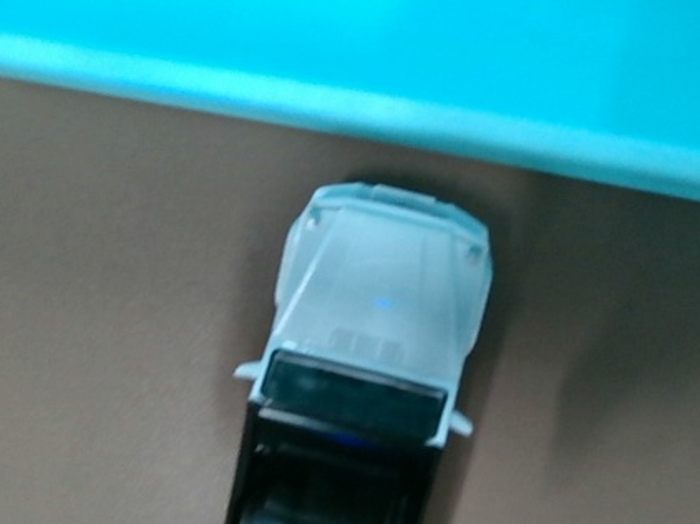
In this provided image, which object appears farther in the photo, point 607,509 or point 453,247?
point 607,509

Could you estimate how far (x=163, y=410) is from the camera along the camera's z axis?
19.2 centimetres

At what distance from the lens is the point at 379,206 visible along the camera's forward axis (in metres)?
0.155

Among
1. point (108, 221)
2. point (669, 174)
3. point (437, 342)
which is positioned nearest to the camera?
point (669, 174)

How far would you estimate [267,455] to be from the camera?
14.0 centimetres

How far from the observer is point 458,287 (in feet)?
0.492

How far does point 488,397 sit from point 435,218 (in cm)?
5.8

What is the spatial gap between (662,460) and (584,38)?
0.384 feet

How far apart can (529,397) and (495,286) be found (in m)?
0.033

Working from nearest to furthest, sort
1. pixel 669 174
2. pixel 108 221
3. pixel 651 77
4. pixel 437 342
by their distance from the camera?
pixel 669 174
pixel 437 342
pixel 651 77
pixel 108 221

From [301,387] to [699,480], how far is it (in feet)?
0.386

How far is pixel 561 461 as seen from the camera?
0.178 m

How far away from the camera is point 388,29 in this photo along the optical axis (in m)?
0.177

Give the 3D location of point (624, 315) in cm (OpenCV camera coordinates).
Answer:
(7.5, 1.5, 17.4)

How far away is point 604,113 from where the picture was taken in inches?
6.74

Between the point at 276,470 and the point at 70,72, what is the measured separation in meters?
0.096

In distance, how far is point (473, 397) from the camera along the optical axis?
0.180 m

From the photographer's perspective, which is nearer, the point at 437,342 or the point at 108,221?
the point at 437,342

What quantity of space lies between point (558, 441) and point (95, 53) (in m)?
0.152

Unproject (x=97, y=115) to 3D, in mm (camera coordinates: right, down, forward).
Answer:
(-72, -42, 188)

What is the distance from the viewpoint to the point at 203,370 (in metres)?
0.189

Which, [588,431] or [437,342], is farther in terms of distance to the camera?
[588,431]

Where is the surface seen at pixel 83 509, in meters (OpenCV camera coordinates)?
(-0.084, 0.078, 0.197)
